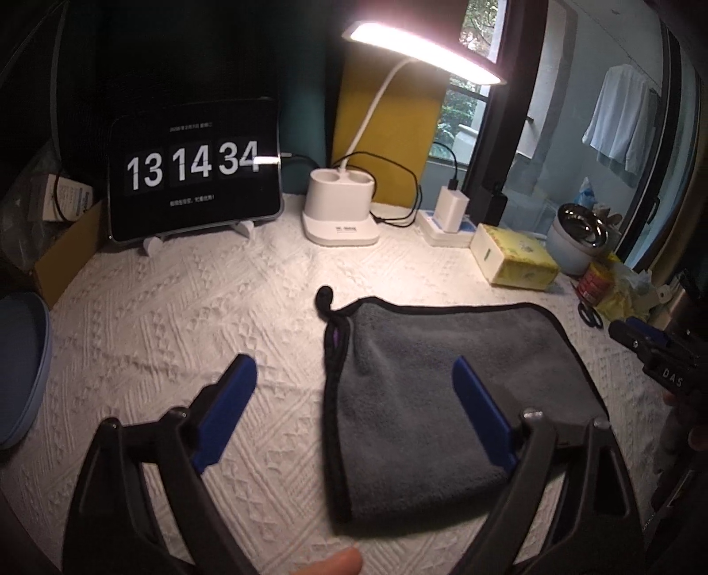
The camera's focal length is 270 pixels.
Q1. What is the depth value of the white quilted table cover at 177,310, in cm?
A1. 22.6 centimeters

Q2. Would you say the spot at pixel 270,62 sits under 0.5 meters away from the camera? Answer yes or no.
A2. yes

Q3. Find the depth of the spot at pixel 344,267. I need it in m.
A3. 0.320 meters

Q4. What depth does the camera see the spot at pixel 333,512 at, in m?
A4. 0.130 meters

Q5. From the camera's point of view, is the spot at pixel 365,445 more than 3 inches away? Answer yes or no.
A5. yes

